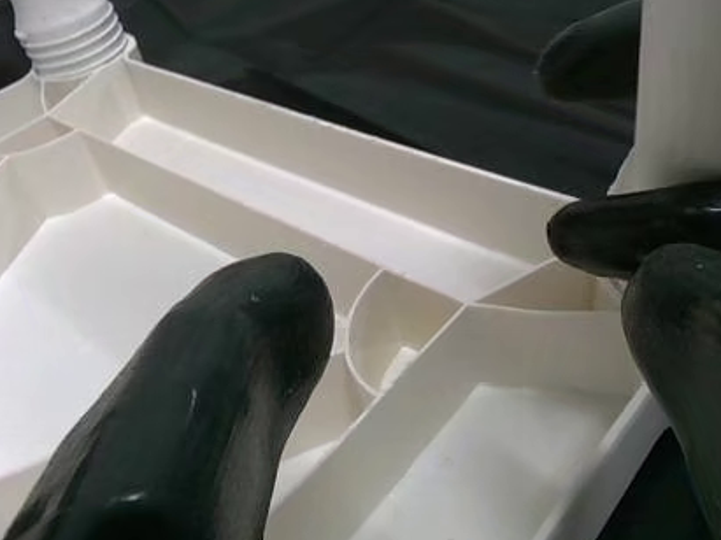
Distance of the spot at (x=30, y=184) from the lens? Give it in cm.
Depth: 30.7 centimetres.

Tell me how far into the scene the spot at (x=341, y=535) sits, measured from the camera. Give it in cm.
It's roughly 17.6 centimetres from the lens.

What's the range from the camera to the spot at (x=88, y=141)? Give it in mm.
Maybe 313 millimetres.

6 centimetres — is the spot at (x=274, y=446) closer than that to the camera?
no

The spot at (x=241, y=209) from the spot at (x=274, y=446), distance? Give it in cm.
Best guess: 18.5 centimetres.

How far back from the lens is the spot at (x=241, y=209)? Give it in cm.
The depth is 26.1 centimetres.

